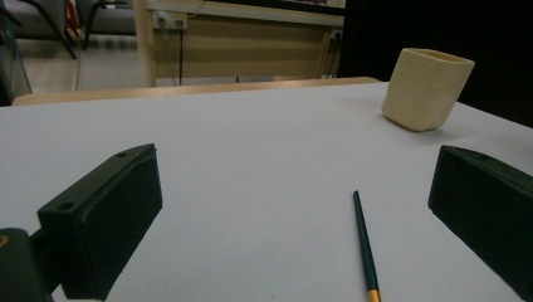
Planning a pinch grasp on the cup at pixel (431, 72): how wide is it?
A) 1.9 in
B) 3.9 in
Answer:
B
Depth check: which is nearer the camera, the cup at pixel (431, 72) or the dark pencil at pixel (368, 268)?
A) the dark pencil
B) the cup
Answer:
A
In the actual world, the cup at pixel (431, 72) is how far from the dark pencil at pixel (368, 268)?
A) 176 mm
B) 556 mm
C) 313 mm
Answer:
C
